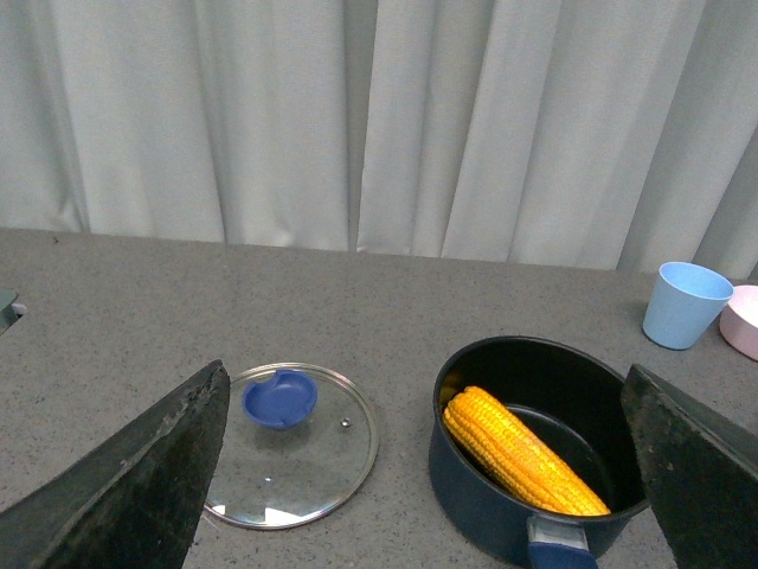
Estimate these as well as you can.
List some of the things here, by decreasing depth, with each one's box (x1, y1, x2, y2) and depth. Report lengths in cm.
pink cup: [720, 286, 758, 360], 55.5 cm
light blue cup: [643, 262, 734, 350], 52.0 cm
dark blue pot: [429, 337, 648, 567], 42.3 cm
glass pot lid: [205, 363, 378, 530], 38.5 cm
yellow corn cob: [443, 386, 610, 516], 35.7 cm

